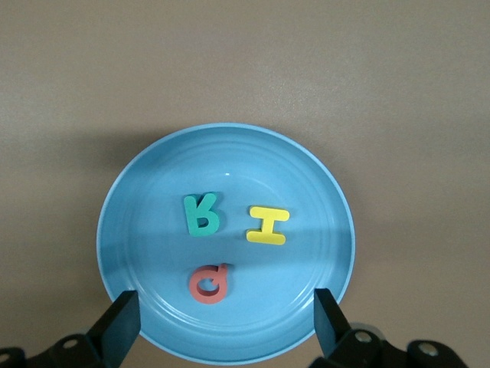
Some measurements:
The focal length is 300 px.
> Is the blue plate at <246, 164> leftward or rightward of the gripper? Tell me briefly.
Easy: right.
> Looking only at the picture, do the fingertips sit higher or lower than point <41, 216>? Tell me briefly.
The fingertips are lower in the picture.
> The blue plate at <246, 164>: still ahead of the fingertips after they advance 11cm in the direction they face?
nope
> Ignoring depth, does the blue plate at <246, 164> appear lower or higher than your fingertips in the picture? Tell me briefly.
In the picture, the blue plate at <246, 164> appears higher than the fingertips.
